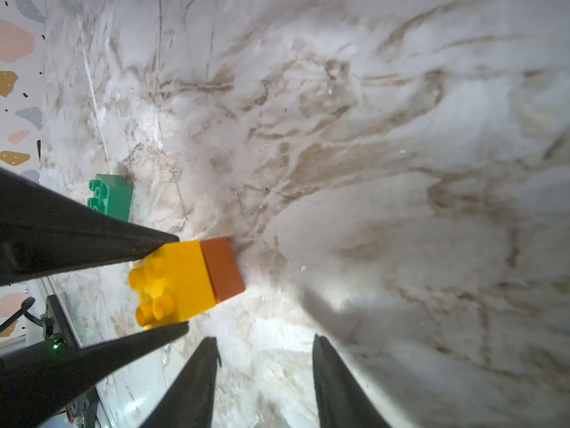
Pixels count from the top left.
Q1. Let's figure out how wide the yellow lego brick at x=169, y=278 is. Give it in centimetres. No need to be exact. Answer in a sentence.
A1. My estimate is 3 centimeters.

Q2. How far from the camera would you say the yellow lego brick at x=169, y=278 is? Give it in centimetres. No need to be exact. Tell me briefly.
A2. About 11 centimeters from the camera.

